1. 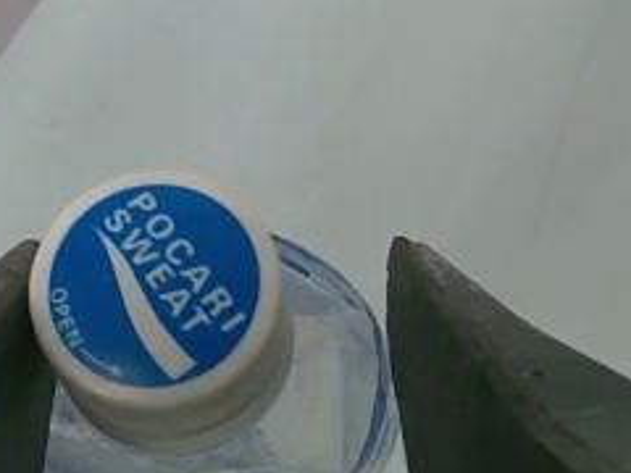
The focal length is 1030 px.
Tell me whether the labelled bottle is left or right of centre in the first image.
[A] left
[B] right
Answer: [A] left
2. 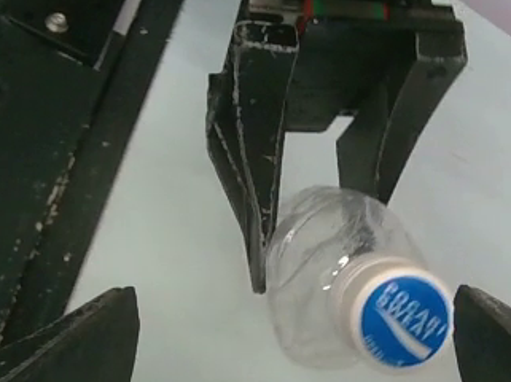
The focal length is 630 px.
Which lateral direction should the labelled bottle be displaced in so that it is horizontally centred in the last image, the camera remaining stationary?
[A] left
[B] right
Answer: [A] left
